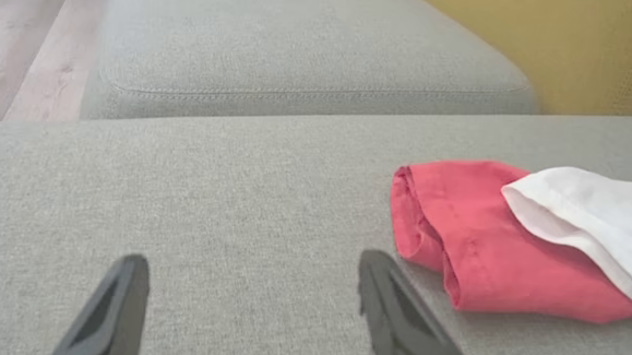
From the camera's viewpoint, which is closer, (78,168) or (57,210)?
(57,210)

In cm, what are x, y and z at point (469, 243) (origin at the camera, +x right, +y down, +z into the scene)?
(7.1, 3.1, 25.6)

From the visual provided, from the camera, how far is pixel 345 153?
38.5 centimetres

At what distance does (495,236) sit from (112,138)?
0.27 m

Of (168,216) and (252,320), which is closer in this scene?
(252,320)

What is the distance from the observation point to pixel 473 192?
0.30 metres

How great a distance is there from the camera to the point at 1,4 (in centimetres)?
194.6

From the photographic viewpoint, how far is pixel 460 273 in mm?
241

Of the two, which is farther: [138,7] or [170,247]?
[138,7]

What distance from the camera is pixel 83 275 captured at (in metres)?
0.25

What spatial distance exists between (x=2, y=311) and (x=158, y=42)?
1.562ft

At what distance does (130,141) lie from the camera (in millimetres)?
386

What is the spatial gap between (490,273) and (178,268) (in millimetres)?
146

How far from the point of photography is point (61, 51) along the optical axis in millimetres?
1590

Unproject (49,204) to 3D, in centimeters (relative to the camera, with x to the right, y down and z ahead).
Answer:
(-15.5, 1.5, 29.4)

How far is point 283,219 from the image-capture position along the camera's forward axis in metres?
0.30

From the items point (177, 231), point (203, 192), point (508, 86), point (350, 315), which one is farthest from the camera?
point (508, 86)

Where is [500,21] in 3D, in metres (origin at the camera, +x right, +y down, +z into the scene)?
(0.275, -0.234, 0.866)

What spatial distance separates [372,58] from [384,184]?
1.142ft

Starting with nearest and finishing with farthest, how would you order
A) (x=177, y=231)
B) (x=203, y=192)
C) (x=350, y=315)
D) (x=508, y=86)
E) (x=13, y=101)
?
(x=350, y=315) → (x=177, y=231) → (x=203, y=192) → (x=508, y=86) → (x=13, y=101)

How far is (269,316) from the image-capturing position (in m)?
0.24

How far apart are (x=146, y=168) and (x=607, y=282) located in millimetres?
265

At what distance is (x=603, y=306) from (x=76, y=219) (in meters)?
0.27
